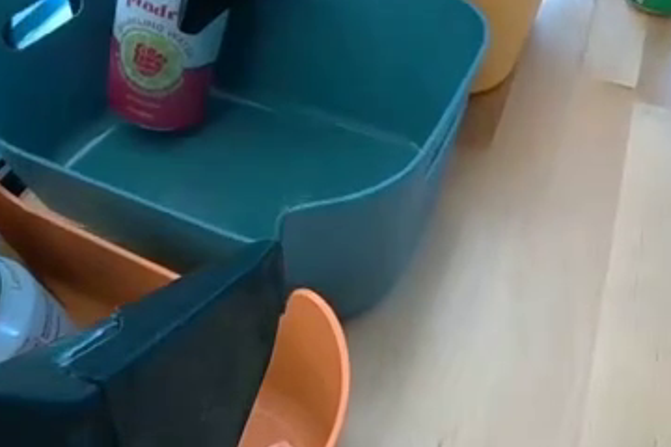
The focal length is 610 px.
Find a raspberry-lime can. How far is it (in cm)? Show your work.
Position in the image: (159, 27)
Edge pixels: (115, 23), (220, 36)
Apparent size = √((220 - 115)² + (36 - 23)²) = 106 px
Physical size ≈ 6.1 cm
Depth = focal length · physical size / apparent size = 610 · 6.1 / 106 = 35.1 cm
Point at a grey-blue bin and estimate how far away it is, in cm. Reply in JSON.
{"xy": [371, 161], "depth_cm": 42.1}
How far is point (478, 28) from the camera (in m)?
0.330
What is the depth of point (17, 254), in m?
0.334
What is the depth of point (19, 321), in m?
0.227
